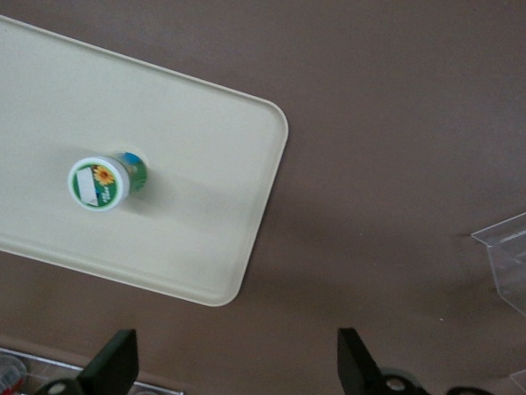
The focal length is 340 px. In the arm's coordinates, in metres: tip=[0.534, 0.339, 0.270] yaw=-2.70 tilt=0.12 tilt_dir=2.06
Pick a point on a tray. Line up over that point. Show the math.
Tray: pixel (58, 99)
Going straight down, the gripper lands at: (251, 200)
Offset right in the picture: about -0.218 m
Offset up in the picture: about 0.125 m
Picture right, in the arm's axes = (cos(yaw), sin(yaw)) = (cos(-2.70), sin(-2.70)) = (-0.904, -0.427)
Picture up, in the arm's axes = (-sin(yaw), cos(yaw)) = (0.427, -0.904)
Move = offset right * picture right + offset up * picture up = -0.218 * (-0.904, -0.427) + 0.125 * (0.427, -0.904) = (0.250, -0.020) m
Target = tip + move = (0.534, 0.339) + (0.250, -0.020) = (0.784, 0.319) m
Length of the move = sqrt(0.250^2 + (-0.020)^2) = 0.251 m
Lined up to begin with (within 0.02 m)? 0.251 >= 0.02, so no
